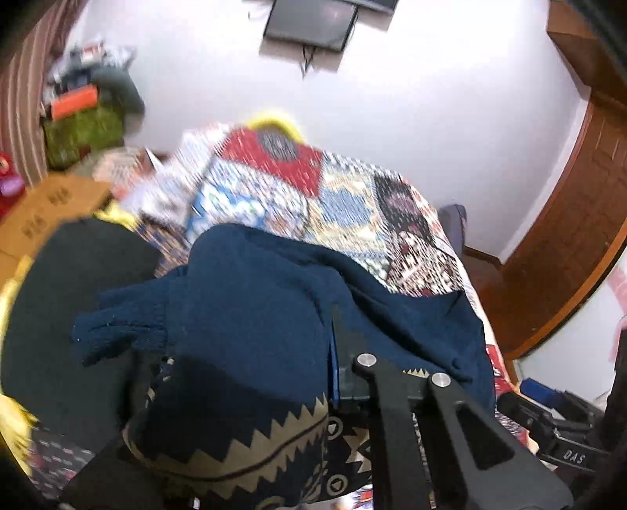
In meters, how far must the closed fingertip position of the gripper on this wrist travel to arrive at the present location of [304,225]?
0.35

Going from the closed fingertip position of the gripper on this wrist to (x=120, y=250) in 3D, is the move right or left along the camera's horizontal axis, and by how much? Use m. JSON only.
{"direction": "left", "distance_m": 0.202}

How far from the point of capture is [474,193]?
4.453ft

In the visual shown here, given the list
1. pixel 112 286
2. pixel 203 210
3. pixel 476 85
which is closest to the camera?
pixel 112 286

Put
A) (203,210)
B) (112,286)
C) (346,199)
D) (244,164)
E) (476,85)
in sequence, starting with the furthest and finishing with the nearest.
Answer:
(476,85) → (346,199) → (244,164) → (203,210) → (112,286)

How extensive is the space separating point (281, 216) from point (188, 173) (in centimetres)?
19.3

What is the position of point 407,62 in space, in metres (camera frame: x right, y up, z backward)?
(0.476, 0.972, -0.867)

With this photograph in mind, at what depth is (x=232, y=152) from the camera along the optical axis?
0.44 metres

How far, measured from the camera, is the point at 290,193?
47.5cm

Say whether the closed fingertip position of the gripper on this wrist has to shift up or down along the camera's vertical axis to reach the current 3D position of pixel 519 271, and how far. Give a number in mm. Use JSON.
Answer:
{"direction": "down", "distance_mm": 119}

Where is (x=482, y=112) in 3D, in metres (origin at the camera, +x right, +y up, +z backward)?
(0.999, 0.835, -0.975)

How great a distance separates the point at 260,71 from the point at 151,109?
70.8 centimetres

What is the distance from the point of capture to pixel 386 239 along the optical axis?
0.46 metres

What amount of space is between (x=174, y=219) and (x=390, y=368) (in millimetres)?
412

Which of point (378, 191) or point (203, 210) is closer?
point (203, 210)

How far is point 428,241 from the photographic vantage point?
19.83 inches

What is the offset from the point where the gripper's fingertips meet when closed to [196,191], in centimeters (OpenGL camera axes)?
(-20.0, 14.1, -23.7)

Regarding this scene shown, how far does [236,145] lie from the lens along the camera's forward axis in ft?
1.49

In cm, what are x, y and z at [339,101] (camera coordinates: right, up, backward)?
(13.3, 77.6, -105.6)

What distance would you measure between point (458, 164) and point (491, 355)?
4.124ft

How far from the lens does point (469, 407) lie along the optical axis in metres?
0.05

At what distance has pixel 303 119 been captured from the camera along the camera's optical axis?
1.13 meters

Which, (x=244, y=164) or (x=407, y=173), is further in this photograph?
(x=407, y=173)

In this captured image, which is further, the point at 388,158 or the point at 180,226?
the point at 388,158

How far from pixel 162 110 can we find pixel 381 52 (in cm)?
124.9

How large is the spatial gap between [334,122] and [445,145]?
2.206 ft

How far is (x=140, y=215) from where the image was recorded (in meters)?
0.34
